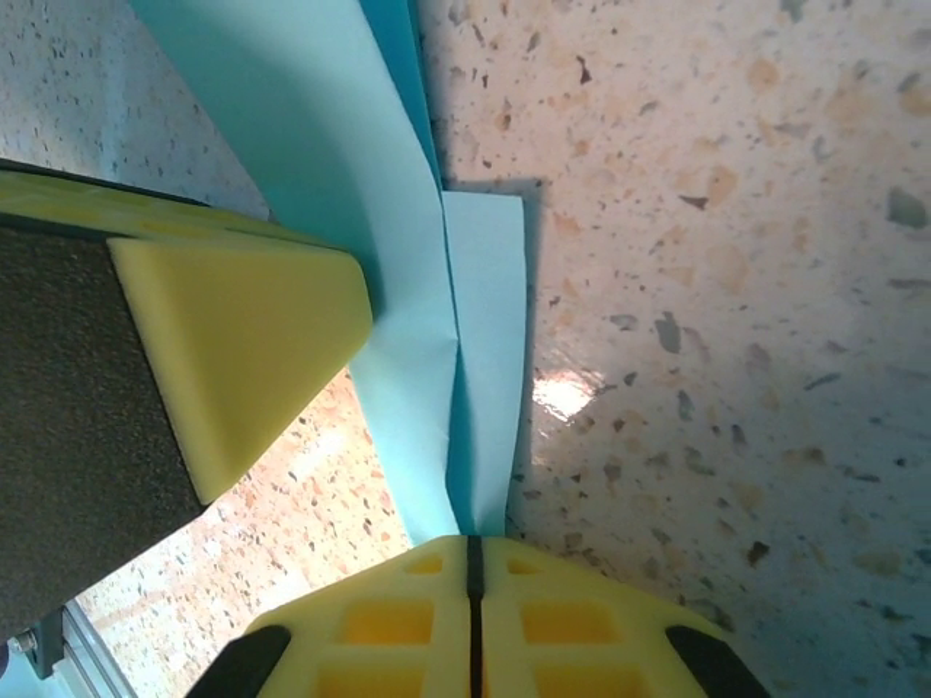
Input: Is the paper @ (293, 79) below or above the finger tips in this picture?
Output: above
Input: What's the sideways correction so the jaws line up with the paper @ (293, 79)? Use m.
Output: left: 0.032
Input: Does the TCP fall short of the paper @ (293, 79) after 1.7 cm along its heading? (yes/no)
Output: yes
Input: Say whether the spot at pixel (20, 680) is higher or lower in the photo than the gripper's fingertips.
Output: lower
